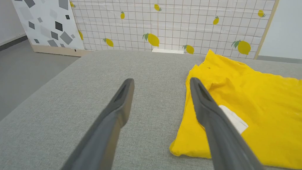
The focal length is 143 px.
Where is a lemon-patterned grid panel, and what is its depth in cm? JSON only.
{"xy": [169, 10], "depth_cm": 86.3}
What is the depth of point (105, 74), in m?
0.373
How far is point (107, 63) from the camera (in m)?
0.426
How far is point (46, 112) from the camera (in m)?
0.278
